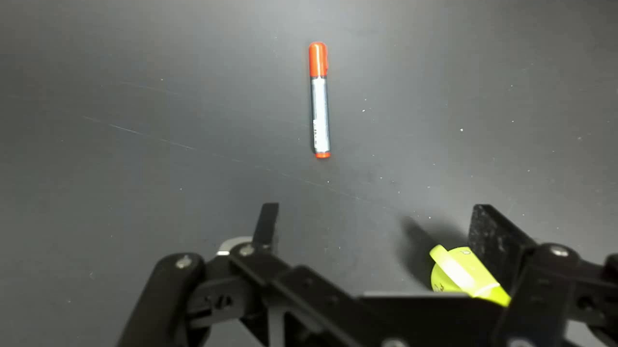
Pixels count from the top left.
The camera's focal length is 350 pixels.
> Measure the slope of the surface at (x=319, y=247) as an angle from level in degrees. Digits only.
0
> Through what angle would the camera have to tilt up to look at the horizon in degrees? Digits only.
78
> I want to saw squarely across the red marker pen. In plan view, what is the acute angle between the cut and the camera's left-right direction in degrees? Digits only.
4
